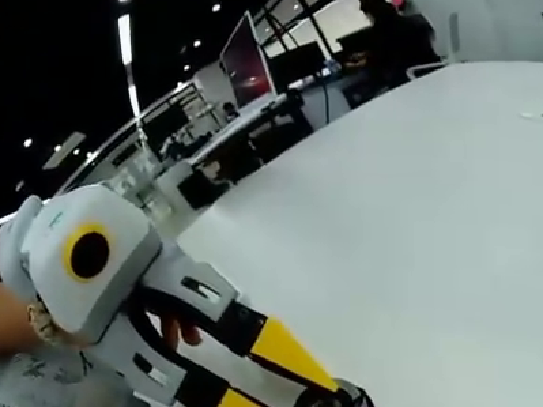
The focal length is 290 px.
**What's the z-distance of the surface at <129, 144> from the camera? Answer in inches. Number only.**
184.9

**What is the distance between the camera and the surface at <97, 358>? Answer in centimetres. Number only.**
12.2

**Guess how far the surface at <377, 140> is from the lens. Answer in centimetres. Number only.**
42.2

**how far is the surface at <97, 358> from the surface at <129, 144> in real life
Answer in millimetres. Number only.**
5338

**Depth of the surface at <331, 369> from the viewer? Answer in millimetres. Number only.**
149

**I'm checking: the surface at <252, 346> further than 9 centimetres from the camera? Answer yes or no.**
yes

